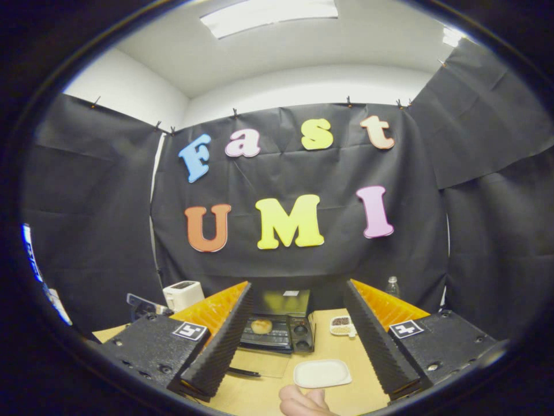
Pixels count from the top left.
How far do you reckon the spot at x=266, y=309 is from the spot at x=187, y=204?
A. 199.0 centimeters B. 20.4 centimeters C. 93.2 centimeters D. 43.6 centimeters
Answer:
C.
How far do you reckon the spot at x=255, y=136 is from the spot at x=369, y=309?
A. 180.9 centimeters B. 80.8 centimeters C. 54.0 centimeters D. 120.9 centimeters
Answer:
D.
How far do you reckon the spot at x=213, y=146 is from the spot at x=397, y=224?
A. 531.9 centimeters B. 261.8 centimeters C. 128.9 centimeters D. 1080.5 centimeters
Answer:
C.
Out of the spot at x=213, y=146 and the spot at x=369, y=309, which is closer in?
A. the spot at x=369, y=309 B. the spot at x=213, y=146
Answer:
A.
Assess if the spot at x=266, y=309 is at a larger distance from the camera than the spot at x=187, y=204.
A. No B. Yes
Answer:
A.
